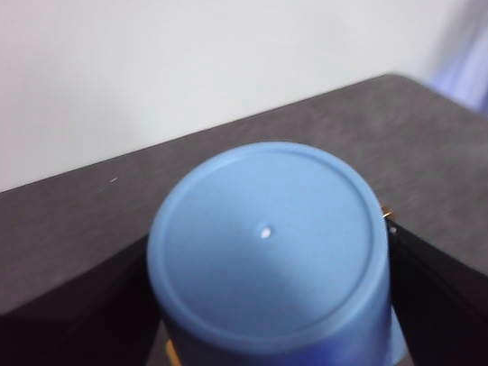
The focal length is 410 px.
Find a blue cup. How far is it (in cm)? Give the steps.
Position in the image: (267, 257)
Edges: (147, 254), (387, 254)
Apparent size = 387 - 147 = 240 px
Real size ≈ 5.5 cm
Depth = focal length * real size / apparent size = 410 * 5.5 / 240 = 9.4 cm
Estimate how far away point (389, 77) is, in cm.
103.5
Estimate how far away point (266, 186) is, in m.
0.104
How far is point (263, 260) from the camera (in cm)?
9.2
